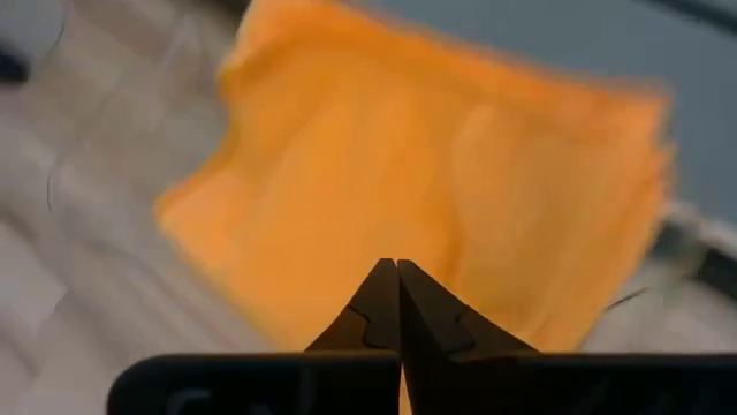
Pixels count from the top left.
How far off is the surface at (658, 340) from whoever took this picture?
Approximately 8.4in.

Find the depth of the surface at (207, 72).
Approximately 12.0in.

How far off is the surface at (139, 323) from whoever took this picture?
Approximately 10.6in.

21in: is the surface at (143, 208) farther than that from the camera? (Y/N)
N.

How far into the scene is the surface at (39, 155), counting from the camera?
Approximately 12.4in.

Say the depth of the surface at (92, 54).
Approximately 13.0in.

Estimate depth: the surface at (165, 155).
Approximately 11.6in.

